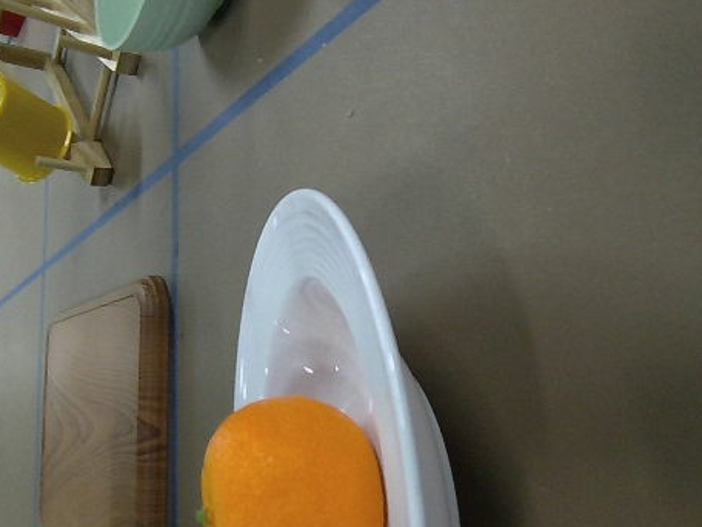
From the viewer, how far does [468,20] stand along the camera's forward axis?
10.16 inches

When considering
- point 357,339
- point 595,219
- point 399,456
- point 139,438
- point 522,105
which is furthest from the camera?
point 139,438

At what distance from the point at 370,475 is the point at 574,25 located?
0.496 feet

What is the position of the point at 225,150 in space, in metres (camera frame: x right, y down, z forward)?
(-0.074, -0.067, 0.423)

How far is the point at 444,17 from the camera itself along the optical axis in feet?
0.885

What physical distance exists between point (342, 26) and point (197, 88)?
0.170m

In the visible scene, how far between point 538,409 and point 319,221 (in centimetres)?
8.9

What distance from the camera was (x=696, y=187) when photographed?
18.2 cm

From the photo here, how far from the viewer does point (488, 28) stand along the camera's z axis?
0.250 meters

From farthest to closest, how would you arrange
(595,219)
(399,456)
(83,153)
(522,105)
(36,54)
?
1. (36,54)
2. (83,153)
3. (522,105)
4. (595,219)
5. (399,456)

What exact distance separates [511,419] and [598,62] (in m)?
0.111

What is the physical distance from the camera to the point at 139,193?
1.802 ft

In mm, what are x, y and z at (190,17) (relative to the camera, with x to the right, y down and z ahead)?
(-93, -142, 413)

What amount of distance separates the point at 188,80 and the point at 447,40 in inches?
10.34

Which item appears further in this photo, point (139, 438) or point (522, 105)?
point (139, 438)

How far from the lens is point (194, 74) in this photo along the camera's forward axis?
472 millimetres

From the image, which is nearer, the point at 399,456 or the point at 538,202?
the point at 399,456

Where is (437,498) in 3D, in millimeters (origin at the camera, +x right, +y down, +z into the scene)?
(23, 62, 187)

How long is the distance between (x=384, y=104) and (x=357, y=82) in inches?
0.97

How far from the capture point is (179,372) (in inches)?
17.85

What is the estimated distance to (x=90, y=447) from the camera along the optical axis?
1.824ft

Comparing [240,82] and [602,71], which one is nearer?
[602,71]

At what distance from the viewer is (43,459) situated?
676mm
